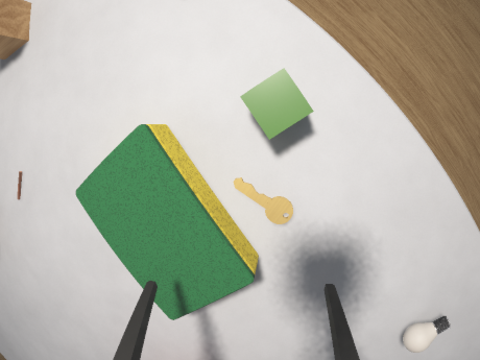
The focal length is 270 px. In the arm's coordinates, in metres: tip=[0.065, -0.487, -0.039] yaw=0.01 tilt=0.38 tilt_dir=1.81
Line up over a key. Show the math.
Key: pixel (267, 202)
Spot straight below the gripper: (252, 241)
Error right in the picture ≈ 0.010 m
Error up in the picture ≈ 0.029 m
Picture right, in the arm's axes = (cos(yaw), sin(yaw)) = (cos(0.01), sin(0.01)) = (1.000, 0.010)
Picture up, in the arm's axes = (-sin(yaw), cos(yaw)) = (-0.010, 1.000)
Move = error right * picture right + error up * picture up = 0.010 * (1.000, 0.010) + 0.029 * (-0.010, 1.000) = (0.010, 0.029) m
New position = tip + move = (0.065, -0.487) + (0.010, 0.029) = (0.075, -0.458) m
Distance to move = sqrt(0.010^2 + 0.029^2) = 0.031 m
Lined up before moving (within 0.02 m)? 0.031 >= 0.02, so no
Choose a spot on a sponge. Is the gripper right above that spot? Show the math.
Sponge: pixel (167, 222)
Spot straight below the gripper: (252, 241)
Error right in the picture ≈ -0.046 m
Error up in the picture ≈ 0.024 m
Picture right, in the arm's axes = (cos(yaw), sin(yaw)) = (cos(0.01), sin(0.01)) = (1.000, 0.010)
Picture up, in the arm's axes = (-sin(yaw), cos(yaw)) = (-0.010, 1.000)
Move = error right * picture right + error up * picture up = -0.046 * (1.000, 0.010) + 0.024 * (-0.010, 1.000) = (-0.046, 0.024) m
New position = tip + move = (0.065, -0.487) + (-0.046, 0.024) = (0.019, -0.463) m
Distance to move = sqrt((-0.046)^2 + 0.024^2) = 0.052 m
Lined up (within 0.02 m)? 0.052 >= 0.02, so no
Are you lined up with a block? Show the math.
Block: pixel (277, 103)
Spot straight below the gripper: (252, 241)
Error right in the picture ≈ 0.017 m
Error up in the picture ≈ 0.090 m
Picture right, in the arm's axes = (cos(yaw), sin(yaw)) = (cos(0.01), sin(0.01)) = (1.000, 0.010)
Picture up, in the arm's axes = (-sin(yaw), cos(yaw)) = (-0.010, 1.000)
Move = error right * picture right + error up * picture up = 0.017 * (1.000, 0.010) + 0.090 * (-0.010, 1.000) = (0.016, 0.090) m
New position = tip + move = (0.065, -0.487) + (0.016, 0.090) = (0.081, -0.397) m
Distance to move = sqrt(0.016^2 + 0.090^2) = 0.091 m
Lined up (within 0.02 m)? 0.091 >= 0.02, so no
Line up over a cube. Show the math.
Cube: pixel (13, 36)
Spot straight below the gripper: (252, 241)
Error right in the picture ≈ -0.217 m
Error up in the picture ≈ 0.186 m
Picture right, in the arm's axes = (cos(yaw), sin(yaw)) = (cos(0.01), sin(0.01)) = (1.000, 0.010)
Picture up, in the arm's axes = (-sin(yaw), cos(yaw)) = (-0.010, 1.000)
Move = error right * picture right + error up * picture up = -0.217 * (1.000, 0.010) + 0.186 * (-0.010, 1.000) = (-0.219, 0.184) m
New position = tip + move = (0.065, -0.487) + (-0.219, 0.184) = (-0.154, -0.303) m
Distance to move = sqrt((-0.219)^2 + 0.184^2) = 0.286 m
Lined up before moving (within 0.02 m)? 0.286 >= 0.02, so no
